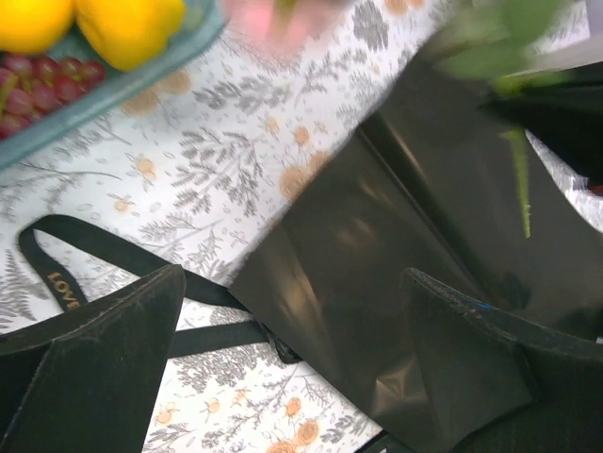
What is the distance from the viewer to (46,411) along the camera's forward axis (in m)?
0.069

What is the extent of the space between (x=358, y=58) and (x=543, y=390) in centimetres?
45.5

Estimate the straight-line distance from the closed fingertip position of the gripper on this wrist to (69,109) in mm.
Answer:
197

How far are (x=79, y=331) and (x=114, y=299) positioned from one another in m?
0.023

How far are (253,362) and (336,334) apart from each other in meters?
0.100

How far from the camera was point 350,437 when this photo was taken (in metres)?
0.451

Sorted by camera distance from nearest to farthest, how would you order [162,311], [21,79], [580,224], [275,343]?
[162,311], [21,79], [275,343], [580,224]

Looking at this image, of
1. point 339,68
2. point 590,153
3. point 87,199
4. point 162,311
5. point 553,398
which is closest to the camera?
point 553,398

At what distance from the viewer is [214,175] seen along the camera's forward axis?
0.368 metres

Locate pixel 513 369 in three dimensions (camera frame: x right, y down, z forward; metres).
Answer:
(0.044, 0.028, 0.073)

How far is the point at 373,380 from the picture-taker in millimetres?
450

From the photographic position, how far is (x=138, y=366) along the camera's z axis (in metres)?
0.109

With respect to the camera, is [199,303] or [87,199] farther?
[199,303]

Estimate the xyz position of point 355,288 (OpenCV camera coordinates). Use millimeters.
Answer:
(74, 69, 443)

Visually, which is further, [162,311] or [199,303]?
[199,303]

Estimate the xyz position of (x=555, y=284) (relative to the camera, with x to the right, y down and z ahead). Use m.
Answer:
(0.452, 0.094, 0.632)

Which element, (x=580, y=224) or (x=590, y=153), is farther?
(x=580, y=224)

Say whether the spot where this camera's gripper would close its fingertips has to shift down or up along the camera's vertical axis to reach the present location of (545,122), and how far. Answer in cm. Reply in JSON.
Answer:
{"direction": "up", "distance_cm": 8.5}

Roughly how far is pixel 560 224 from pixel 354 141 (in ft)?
1.506

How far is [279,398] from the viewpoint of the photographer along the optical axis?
405 millimetres

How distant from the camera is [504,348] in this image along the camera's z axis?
0.250ft

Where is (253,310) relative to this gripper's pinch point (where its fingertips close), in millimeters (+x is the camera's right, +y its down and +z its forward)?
(-38, 60, 213)

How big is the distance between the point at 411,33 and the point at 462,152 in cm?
17.9

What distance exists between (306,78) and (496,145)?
34.0cm

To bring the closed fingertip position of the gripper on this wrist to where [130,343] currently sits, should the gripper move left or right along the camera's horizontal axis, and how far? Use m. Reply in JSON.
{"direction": "left", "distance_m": 0.045}

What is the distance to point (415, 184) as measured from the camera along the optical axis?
1.605ft

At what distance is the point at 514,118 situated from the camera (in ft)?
0.776
